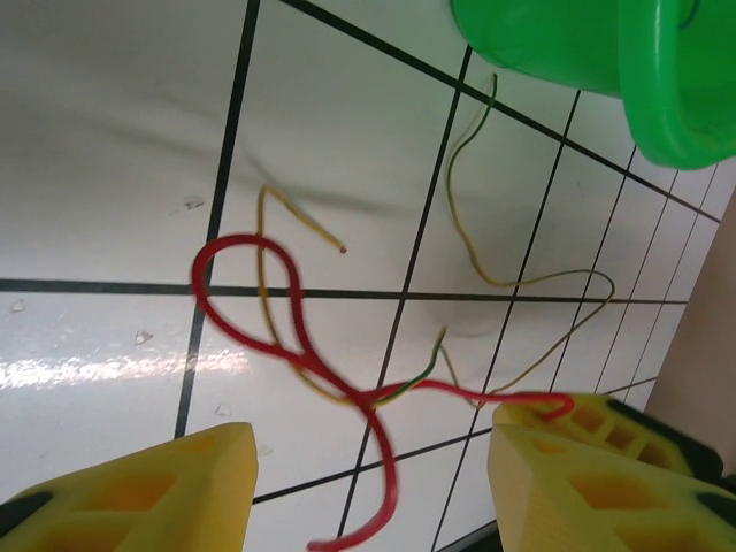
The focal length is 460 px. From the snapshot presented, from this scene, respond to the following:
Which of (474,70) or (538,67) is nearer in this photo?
(538,67)

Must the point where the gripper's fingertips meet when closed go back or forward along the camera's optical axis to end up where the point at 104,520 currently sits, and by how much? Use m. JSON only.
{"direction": "back", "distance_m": 0.035}

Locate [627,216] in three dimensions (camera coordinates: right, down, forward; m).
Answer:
(0.208, -0.049, 0.359)

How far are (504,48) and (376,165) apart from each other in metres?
0.07

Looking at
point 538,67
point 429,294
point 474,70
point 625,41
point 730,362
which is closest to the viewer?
point 625,41

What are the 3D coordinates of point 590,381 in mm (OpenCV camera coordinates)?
(210, 96, 422)

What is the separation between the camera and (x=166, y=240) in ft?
0.48

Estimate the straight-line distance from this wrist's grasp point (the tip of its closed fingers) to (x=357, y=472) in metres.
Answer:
0.17

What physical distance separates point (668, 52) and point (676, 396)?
631 millimetres

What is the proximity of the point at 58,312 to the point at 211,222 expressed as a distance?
5.2 centimetres

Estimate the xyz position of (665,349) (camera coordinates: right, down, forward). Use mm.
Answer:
(365, 86, 549)

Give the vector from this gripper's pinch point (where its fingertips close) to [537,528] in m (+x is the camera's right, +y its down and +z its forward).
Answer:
(0.025, 0.004, -0.025)

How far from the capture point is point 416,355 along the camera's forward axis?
246 mm

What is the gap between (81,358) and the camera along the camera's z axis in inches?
5.54

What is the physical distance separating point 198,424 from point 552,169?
235mm

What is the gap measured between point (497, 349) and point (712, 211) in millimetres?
372

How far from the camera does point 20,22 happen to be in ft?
0.36

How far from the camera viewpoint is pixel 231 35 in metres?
0.14

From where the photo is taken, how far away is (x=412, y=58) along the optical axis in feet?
0.60

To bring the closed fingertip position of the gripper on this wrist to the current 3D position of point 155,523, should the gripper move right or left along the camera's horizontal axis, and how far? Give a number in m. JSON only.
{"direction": "left", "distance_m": 0.028}

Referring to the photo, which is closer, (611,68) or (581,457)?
(581,457)

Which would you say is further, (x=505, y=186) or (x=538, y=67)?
(x=505, y=186)

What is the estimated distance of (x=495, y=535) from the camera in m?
0.39

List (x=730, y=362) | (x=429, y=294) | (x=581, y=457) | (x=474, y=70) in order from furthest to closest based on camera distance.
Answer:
1. (x=730, y=362)
2. (x=429, y=294)
3. (x=474, y=70)
4. (x=581, y=457)

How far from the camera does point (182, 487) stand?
0.218 feet

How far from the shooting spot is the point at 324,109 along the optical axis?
0.17 metres

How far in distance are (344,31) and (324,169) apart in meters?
0.05
